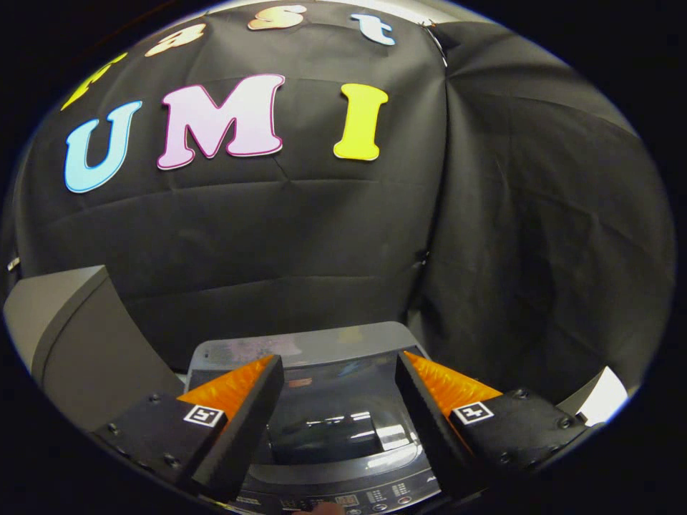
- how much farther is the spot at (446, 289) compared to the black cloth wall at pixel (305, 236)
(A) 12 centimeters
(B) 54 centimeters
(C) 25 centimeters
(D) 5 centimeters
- A
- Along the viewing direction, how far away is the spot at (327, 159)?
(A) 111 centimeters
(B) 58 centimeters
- B
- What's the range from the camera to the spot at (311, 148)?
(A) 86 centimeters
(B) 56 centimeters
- B
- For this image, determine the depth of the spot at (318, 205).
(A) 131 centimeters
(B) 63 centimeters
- B
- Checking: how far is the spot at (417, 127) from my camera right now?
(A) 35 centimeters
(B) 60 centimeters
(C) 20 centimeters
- B
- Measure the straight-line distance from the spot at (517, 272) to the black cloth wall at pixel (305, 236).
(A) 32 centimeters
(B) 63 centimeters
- B
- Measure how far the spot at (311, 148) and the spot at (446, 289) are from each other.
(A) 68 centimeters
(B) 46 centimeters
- A
